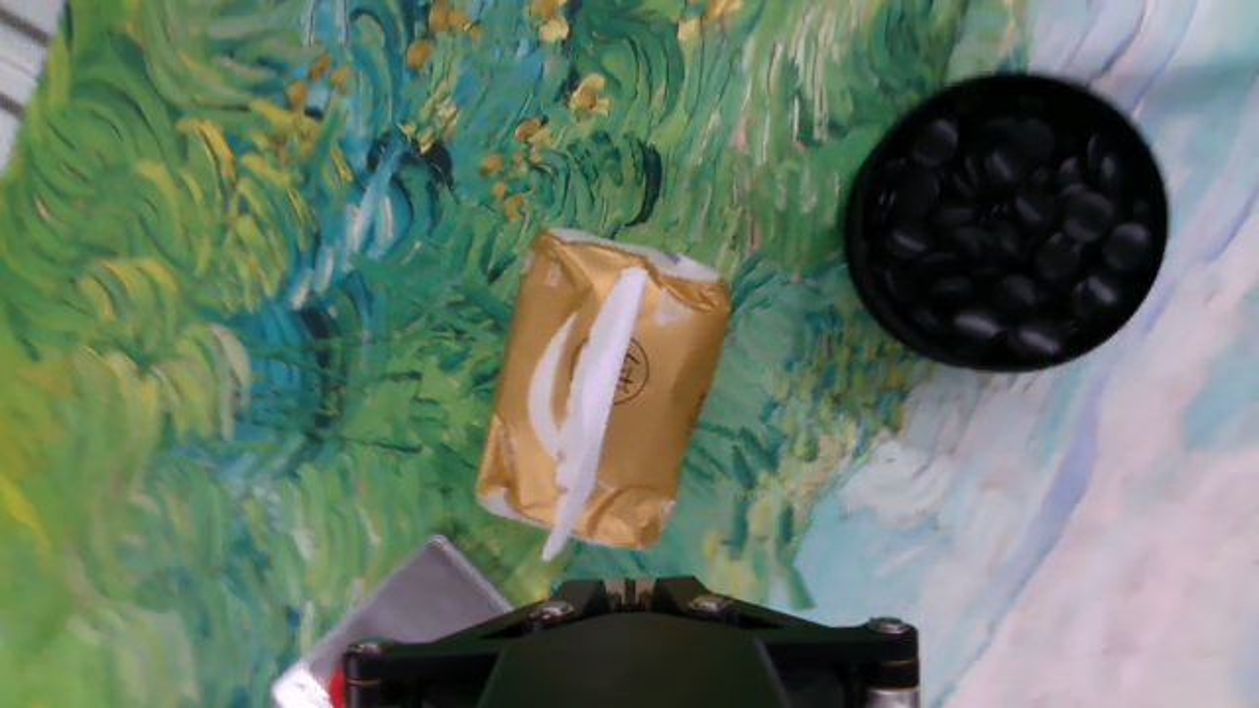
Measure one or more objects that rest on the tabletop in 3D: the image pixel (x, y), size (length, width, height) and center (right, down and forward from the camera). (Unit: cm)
gold tissue pack: [610, 360]; [13.7, 9.5, 9.4]; [-1.4, 1.8, 40.8] cm

